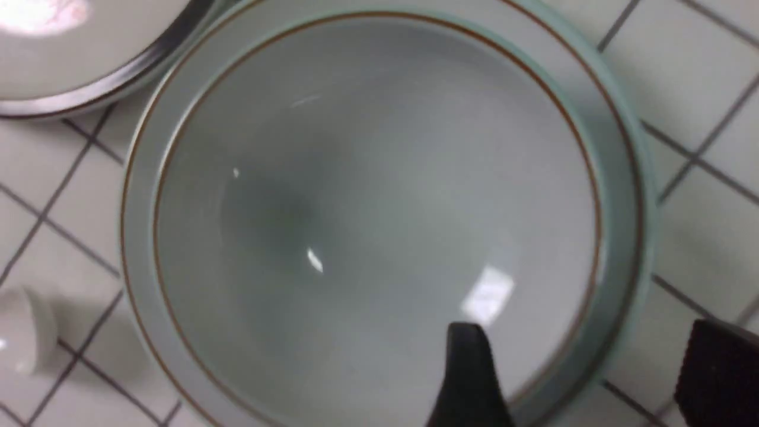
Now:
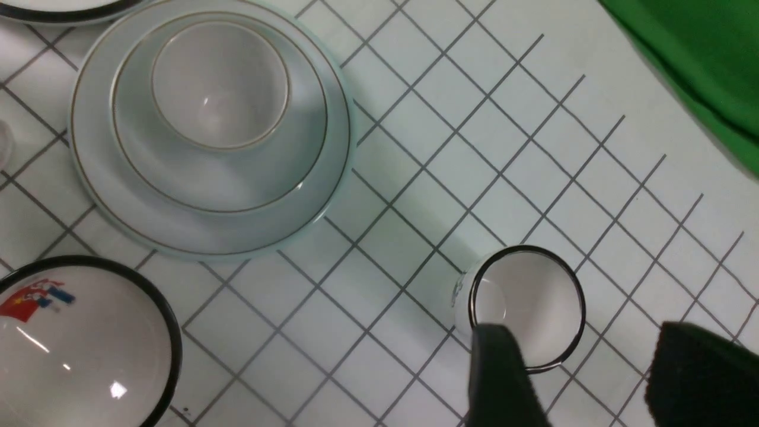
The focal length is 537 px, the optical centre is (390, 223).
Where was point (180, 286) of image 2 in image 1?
out of view
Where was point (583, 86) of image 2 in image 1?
out of view
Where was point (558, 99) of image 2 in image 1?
out of view
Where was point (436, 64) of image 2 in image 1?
out of view
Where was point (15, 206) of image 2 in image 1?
[91, 397]
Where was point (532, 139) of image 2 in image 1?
out of view
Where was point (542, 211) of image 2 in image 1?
out of view
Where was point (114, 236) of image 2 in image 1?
out of view
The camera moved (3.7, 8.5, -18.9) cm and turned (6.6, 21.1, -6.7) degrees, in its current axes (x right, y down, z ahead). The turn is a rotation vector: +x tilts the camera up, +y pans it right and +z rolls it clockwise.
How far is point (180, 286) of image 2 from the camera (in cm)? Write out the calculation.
Match in image 1: out of view, so can't triangulate
Estimated depth ≈ 35.8 cm
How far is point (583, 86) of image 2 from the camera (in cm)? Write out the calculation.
Match in image 1: out of view, so can't triangulate
Estimated depth ≈ 44.3 cm
